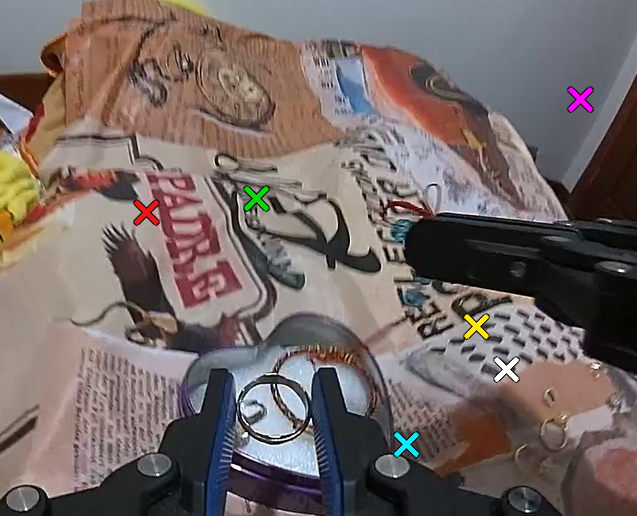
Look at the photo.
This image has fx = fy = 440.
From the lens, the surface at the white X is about 22.7 cm away.
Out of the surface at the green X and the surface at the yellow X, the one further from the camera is the surface at the green X.
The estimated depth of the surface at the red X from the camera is 27.5 cm.
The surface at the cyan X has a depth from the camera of 20.5 cm.
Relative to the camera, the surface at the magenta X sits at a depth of 179.7 cm.
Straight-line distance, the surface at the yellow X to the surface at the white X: 4.0 cm.
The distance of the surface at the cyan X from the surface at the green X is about 20.6 cm.
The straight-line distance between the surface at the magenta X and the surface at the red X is 222.2 cm.
